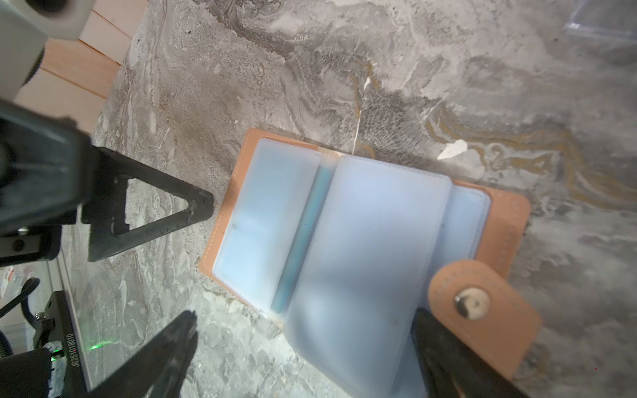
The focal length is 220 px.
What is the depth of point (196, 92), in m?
0.232
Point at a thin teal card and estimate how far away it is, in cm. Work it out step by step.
Location: (303, 233)
Opposite edges: (277, 311), (329, 160)
Size in the image = √((329 − 277)² + (311 − 160)²) = 160 px
True size ≈ 8.4 cm
Depth = focal length × true size ÷ size in the image = 220 × 8.4 ÷ 160 = 11.6 cm
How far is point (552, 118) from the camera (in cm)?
9.2
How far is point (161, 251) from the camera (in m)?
0.210
